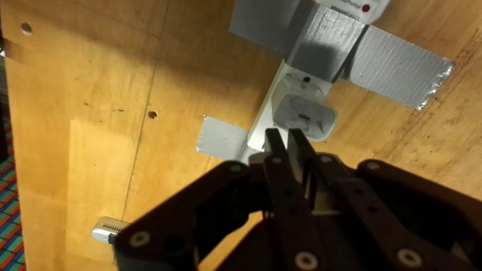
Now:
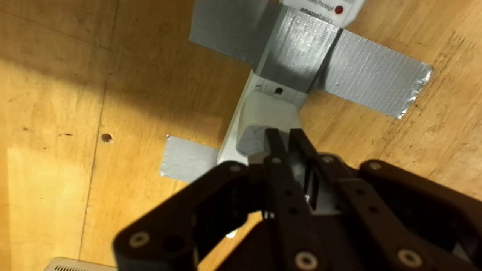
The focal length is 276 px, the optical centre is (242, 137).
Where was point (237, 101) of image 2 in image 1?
[267, 87]
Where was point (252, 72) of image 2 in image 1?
[283, 62]
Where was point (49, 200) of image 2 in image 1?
[101, 166]
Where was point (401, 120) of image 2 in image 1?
[420, 111]
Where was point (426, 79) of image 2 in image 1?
[447, 74]
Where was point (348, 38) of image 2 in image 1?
[373, 33]
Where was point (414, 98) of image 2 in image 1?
[434, 91]
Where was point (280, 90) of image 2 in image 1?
[308, 79]
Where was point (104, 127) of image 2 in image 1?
[151, 106]
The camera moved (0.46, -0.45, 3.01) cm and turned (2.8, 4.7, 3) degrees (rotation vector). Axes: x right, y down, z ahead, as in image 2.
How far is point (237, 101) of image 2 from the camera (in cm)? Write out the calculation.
Same point in image 1: (267, 87)
Lens distortion: small
Corrected for the turn = (267, 87) rotated by (-2.8, -4.7, -3) degrees = (242, 100)
Parallax in x = 242 − 237 = 5 px, too small to triangulate
Estimated depth ≈ 22.9 cm
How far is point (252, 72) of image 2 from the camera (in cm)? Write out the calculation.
Same point in image 1: (283, 62)
Lens distortion: small
Corrected for the turn = (283, 62) rotated by (-2.8, -4.7, -3) degrees = (256, 75)
Parallax in x = 256 − 252 = 4 px, too small to triangulate
Estimated depth ≈ 20.1 cm
